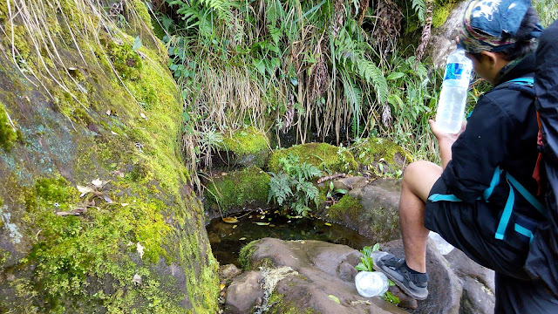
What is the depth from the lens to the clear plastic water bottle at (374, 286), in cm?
273.8
